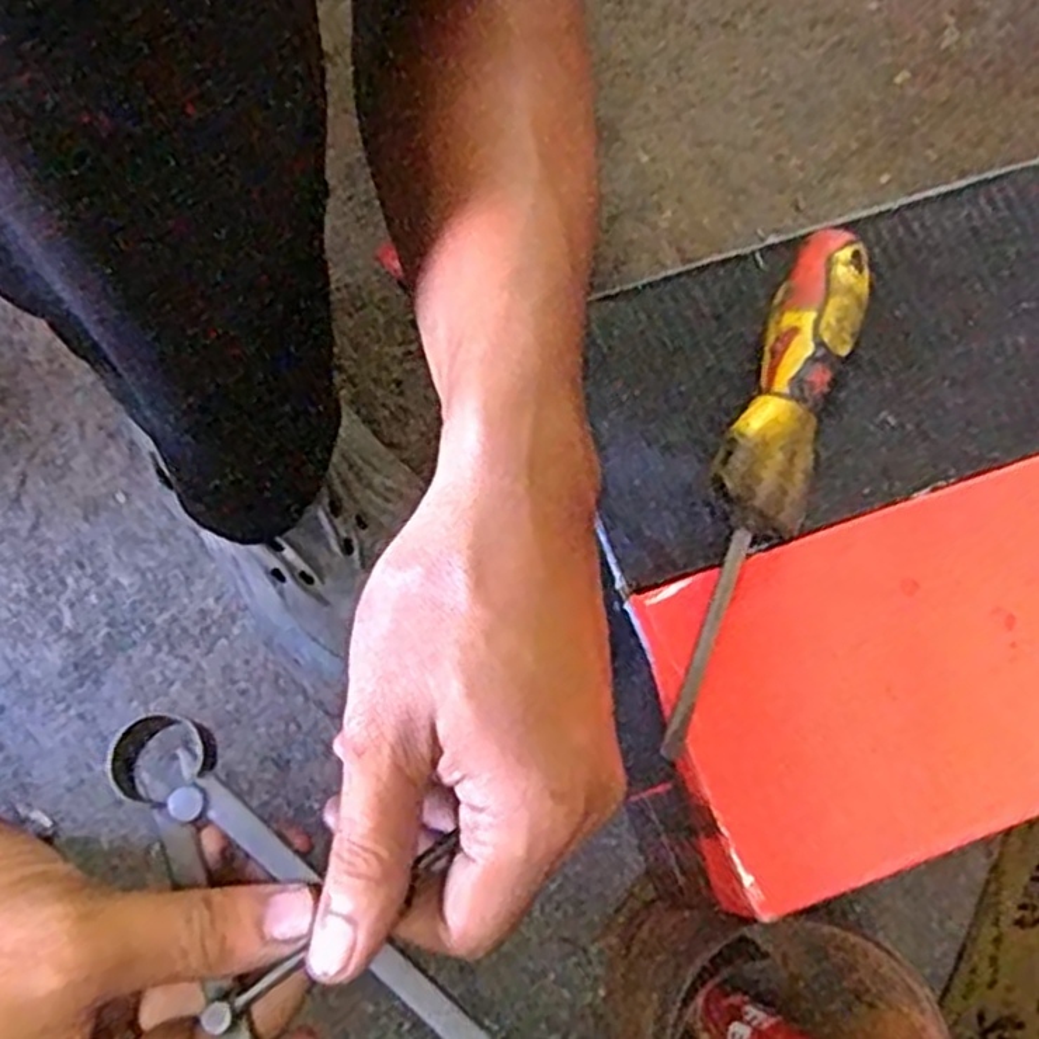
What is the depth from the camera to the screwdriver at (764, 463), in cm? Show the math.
Edge pixels: (837, 226), (674, 763)
Actual size across the view ≈ 20.0 cm
Size in the image = √((837 - 674)² + (763 - 226)²) = 561 px
Focal length ≈ 1010 px
Distance = focal length × actual size / size in the image = 1010 × 20.0 / 561 = 36.0 cm
